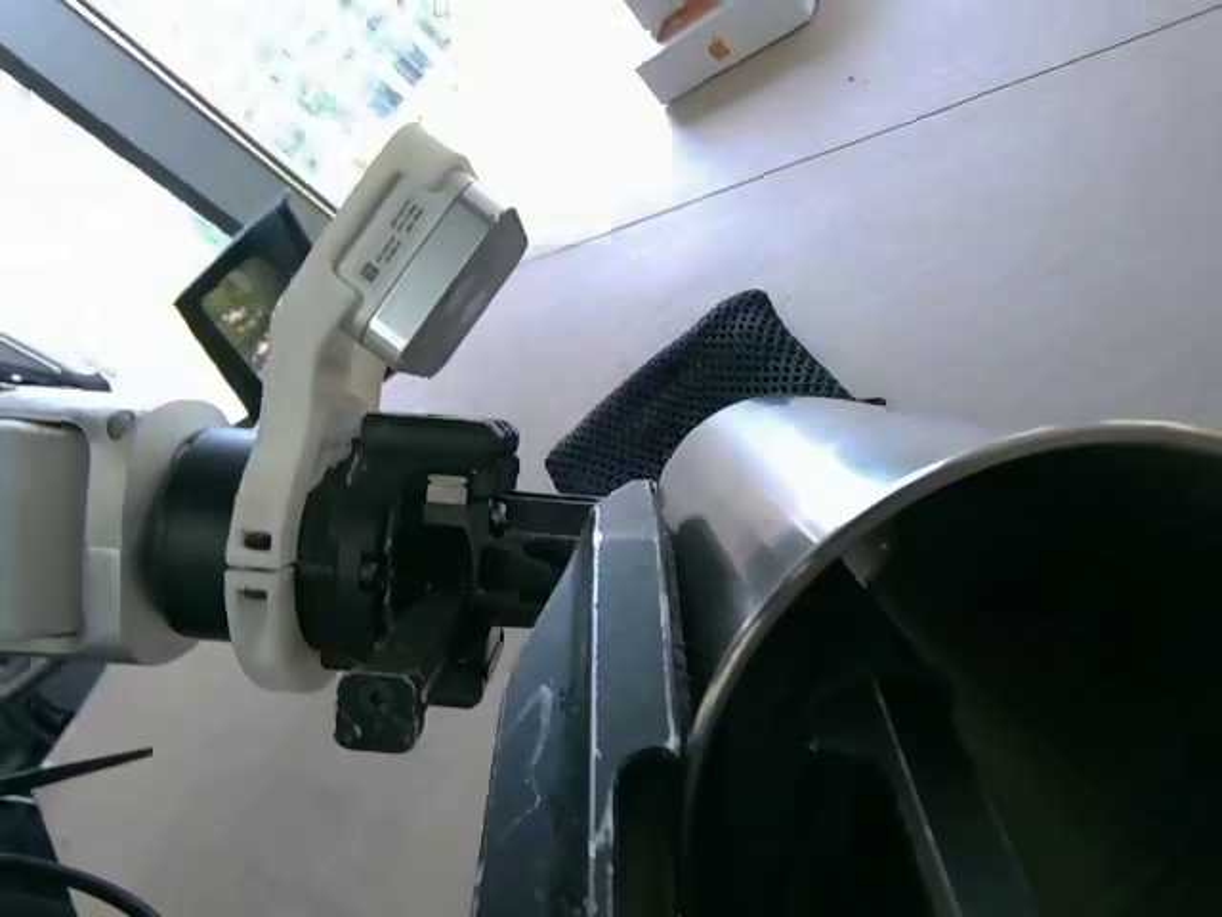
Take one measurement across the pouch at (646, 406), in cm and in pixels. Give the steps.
True size ≈ 10.2 cm
Edges: (556, 444), (800, 344)
Apparent size = √((800 − 556)² + (444 − 344)²) = 264 px
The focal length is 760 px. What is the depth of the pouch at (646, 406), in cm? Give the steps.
Distance from the camera = focal length × true size / apparent size = 760 × 10.2 / 264 = 29.4 cm
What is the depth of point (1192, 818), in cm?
8.3
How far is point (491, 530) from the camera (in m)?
0.155
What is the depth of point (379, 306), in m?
0.147
